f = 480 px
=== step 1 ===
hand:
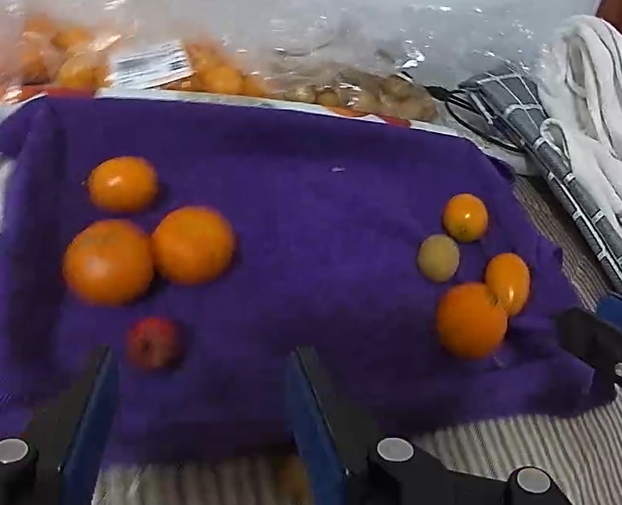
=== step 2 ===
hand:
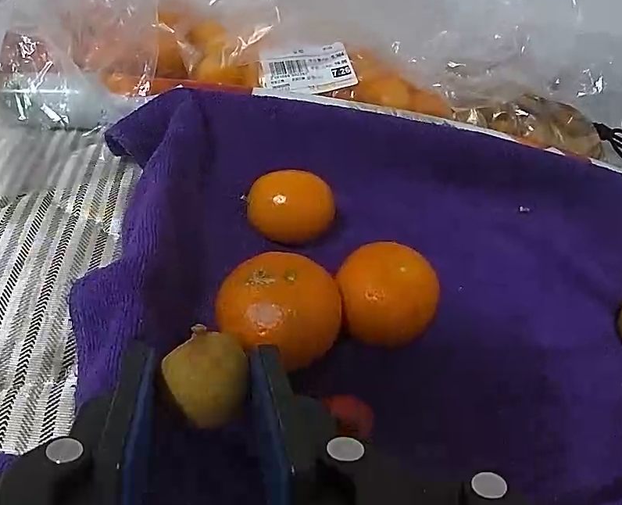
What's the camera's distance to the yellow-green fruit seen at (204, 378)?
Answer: 0.105 metres.
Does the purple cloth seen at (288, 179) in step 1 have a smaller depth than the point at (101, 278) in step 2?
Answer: No.
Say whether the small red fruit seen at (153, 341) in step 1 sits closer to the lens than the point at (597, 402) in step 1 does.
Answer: Yes.
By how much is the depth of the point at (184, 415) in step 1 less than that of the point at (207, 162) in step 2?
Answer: 0.048 metres.
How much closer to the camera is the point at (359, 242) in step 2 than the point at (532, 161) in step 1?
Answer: 0.207 metres.
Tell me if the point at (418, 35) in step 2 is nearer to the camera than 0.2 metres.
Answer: No.
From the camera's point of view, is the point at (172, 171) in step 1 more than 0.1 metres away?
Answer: Yes.
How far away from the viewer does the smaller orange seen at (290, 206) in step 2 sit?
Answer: 0.189 metres.
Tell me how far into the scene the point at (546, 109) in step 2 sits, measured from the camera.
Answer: 0.336 metres.
